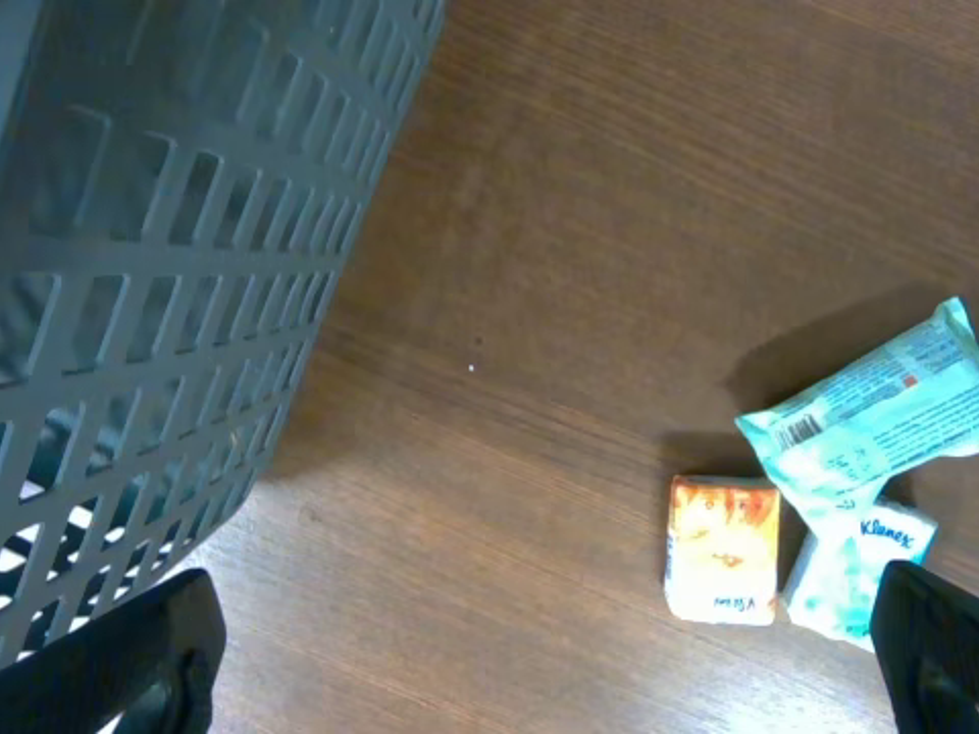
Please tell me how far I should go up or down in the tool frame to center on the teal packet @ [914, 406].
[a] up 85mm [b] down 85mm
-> [b] down 85mm
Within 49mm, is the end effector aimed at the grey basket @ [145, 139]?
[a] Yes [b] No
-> [b] No
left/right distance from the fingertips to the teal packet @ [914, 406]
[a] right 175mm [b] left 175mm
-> [a] right 175mm
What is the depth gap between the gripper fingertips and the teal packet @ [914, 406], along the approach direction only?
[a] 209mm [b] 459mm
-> [a] 209mm
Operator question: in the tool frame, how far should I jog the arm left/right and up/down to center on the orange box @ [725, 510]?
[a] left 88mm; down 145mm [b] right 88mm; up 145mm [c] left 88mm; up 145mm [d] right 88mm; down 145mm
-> [d] right 88mm; down 145mm
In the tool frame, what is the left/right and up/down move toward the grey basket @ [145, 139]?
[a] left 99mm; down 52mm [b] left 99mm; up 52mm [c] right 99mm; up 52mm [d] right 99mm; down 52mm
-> [b] left 99mm; up 52mm
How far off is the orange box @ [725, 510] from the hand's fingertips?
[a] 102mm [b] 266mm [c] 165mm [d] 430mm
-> [b] 266mm
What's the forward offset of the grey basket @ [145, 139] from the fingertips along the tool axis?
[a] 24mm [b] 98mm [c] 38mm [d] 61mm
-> [b] 98mm
